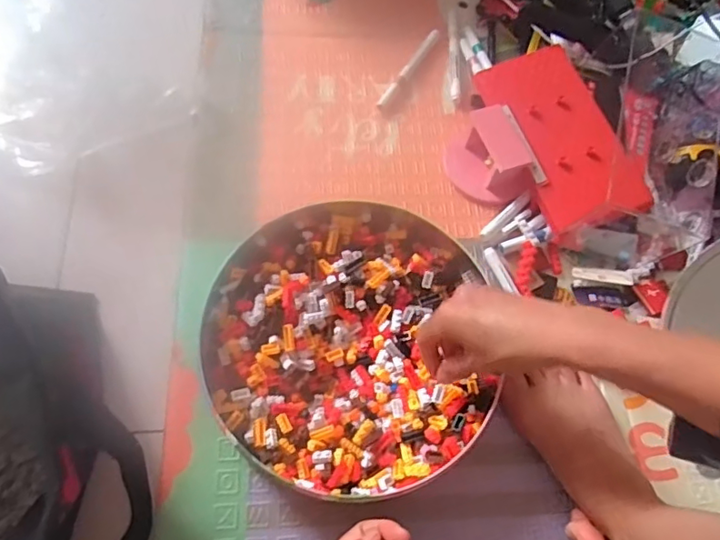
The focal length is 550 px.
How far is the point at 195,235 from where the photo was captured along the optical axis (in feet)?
1.794

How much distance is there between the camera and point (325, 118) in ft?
2.006

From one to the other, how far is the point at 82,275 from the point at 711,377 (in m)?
0.500

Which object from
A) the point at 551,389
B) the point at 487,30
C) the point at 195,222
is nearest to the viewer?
the point at 551,389

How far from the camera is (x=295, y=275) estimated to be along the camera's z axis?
1.588ft

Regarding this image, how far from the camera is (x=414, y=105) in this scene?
630 millimetres

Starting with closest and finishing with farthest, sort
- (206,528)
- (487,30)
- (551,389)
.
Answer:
(206,528), (551,389), (487,30)

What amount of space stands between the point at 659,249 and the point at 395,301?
10.87 inches

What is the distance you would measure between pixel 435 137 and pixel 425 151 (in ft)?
0.073

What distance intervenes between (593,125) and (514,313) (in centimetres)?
30.3

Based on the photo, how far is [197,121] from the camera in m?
0.593

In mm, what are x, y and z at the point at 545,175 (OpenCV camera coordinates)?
(186, -95, 555)

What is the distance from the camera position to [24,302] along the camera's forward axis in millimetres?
444

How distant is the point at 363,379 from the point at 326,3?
479 millimetres

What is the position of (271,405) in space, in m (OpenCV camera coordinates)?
(-0.072, 0.109, 0.446)

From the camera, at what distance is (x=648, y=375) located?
0.311 meters

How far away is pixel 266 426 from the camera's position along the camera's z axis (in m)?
0.435

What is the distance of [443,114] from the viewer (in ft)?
2.062

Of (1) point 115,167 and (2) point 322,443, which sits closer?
(2) point 322,443

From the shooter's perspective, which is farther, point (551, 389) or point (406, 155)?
point (406, 155)

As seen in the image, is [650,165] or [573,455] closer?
[573,455]

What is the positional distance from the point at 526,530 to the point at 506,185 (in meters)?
0.324

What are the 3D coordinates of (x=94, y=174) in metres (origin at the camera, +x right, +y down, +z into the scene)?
(-0.270, -0.098, 0.560)
